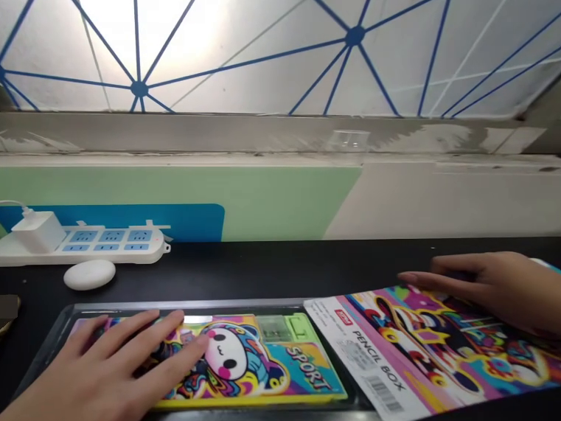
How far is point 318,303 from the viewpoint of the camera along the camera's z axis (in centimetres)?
26.8

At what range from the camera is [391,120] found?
42.8 centimetres

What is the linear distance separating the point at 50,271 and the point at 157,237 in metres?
0.154

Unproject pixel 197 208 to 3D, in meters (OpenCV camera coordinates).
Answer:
(-0.126, -0.005, 0.342)

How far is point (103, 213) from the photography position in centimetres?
29.4

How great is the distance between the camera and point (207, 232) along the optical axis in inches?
14.87

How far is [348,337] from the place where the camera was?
243 mm

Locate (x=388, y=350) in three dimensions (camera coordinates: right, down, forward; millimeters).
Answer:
(90, 166, 248)

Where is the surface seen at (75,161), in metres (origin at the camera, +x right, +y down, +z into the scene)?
(-0.278, -0.093, 0.254)

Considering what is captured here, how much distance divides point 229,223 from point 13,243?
0.327 m

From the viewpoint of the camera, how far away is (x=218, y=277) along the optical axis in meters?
0.319

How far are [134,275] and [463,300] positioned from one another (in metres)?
0.366

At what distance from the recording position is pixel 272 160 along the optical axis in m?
0.344

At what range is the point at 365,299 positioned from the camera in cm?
29.5

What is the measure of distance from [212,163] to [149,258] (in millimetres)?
193

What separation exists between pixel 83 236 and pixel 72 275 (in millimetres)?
88

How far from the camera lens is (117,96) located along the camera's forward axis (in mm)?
259
